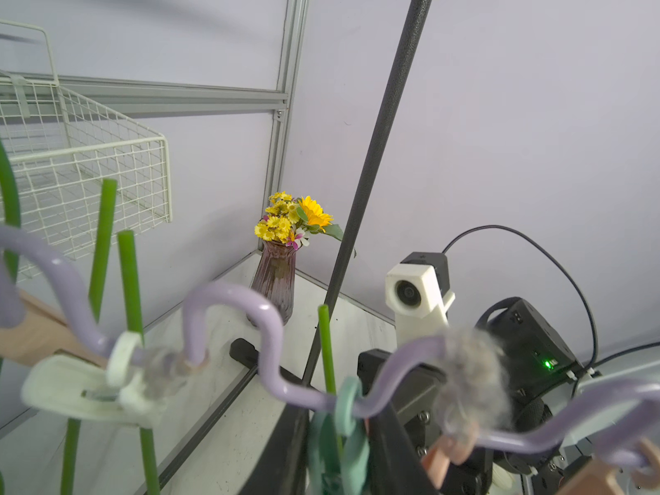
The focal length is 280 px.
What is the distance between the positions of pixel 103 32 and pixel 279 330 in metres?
0.433

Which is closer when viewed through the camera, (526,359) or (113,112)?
(526,359)

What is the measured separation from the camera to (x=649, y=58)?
0.401 meters

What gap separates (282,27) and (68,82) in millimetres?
416

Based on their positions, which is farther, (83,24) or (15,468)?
(15,468)

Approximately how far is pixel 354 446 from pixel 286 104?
2.260 ft

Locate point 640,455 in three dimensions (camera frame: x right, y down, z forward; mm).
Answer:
(112, 70, 96)

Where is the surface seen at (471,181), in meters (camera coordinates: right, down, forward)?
(0.296, -0.129, 0.565)

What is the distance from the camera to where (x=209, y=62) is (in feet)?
1.499

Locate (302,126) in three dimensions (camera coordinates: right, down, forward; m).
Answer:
(-0.066, -0.275, 0.674)

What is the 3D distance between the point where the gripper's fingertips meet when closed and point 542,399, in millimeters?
242

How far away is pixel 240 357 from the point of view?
1.724ft

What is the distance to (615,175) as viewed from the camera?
0.466 metres

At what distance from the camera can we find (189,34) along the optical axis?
41.2cm

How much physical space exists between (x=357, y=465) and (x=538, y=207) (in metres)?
0.626

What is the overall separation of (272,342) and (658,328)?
0.815 meters

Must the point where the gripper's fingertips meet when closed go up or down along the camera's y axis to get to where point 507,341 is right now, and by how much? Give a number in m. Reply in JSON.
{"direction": "down", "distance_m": 0.026}

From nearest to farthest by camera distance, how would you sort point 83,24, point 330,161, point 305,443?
1. point 305,443
2. point 83,24
3. point 330,161

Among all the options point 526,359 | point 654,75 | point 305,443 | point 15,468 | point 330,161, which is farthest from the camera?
point 330,161

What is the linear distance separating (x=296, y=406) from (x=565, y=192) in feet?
2.101

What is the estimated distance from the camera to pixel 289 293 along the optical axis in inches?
23.25

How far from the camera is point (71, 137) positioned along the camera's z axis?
33.2cm

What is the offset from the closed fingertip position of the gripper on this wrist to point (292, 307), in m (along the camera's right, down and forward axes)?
(-0.087, 0.076, 0.528)

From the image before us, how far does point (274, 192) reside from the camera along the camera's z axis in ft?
2.492

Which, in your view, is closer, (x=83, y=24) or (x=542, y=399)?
(x=542, y=399)

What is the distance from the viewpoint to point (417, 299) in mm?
196

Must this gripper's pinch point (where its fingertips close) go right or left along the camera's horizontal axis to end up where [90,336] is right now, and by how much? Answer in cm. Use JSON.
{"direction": "left", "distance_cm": 6.6}
